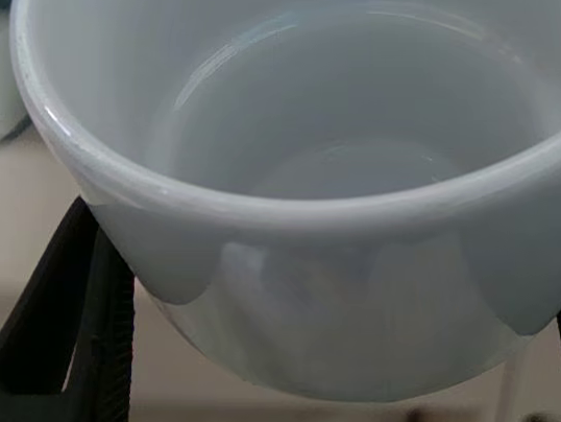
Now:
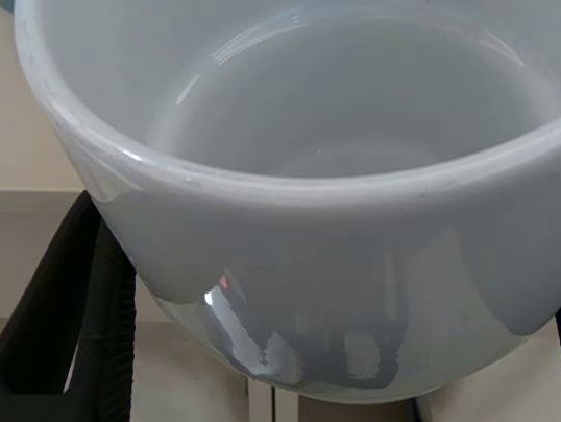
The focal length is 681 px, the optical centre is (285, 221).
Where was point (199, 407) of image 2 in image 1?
out of view
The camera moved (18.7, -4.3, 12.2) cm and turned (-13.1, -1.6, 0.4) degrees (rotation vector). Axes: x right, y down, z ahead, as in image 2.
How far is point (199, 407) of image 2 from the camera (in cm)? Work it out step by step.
In image 1: out of view, so can't triangulate
Depth by eye ≈ 63.2 cm
